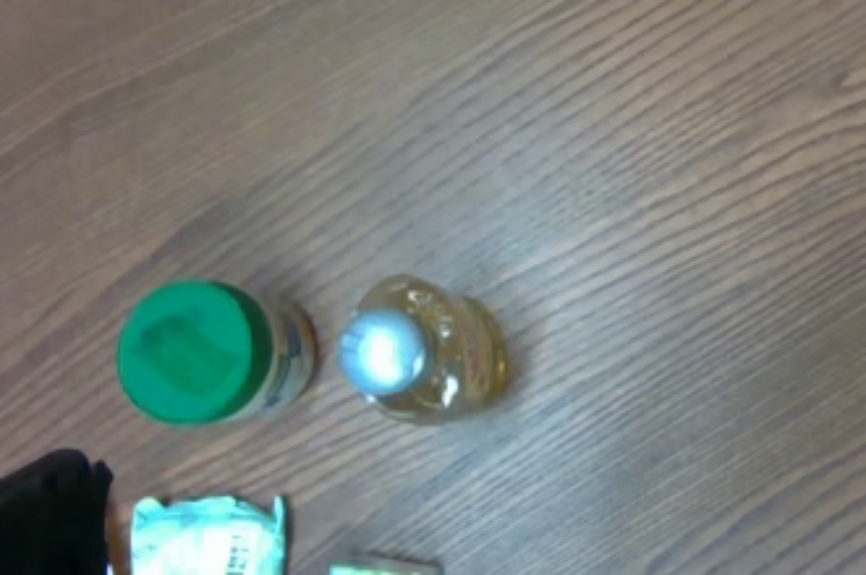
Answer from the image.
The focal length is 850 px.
1. My fingers vs the bottle at <213, 359>: how far apart, left to right in centimeters? A rough figure will do.
16 cm left
2. How far is the bottle at <213, 359> beyond where the jaws currently end, along the gripper axis in centimeters? A rough figure will do.
25 cm
